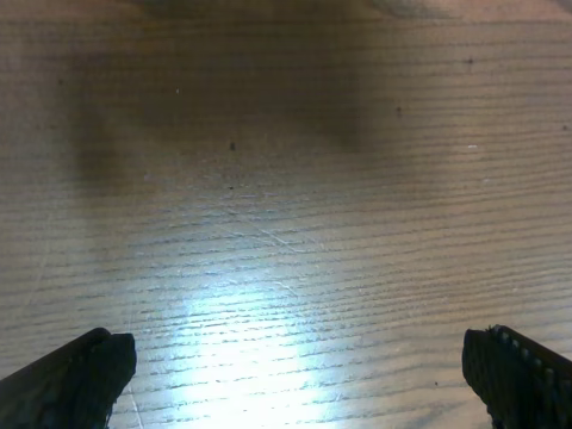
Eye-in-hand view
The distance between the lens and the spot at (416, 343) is 7 inches.
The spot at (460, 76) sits 6 inches from the camera.
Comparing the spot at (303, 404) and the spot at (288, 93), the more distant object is the spot at (303, 404).
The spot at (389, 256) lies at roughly 7 inches from the camera.
